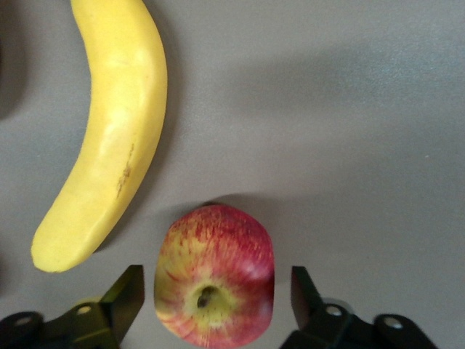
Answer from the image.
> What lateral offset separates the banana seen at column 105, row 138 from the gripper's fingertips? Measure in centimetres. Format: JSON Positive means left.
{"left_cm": 5.6}
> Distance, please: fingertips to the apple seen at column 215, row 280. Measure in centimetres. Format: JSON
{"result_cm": 3.6}
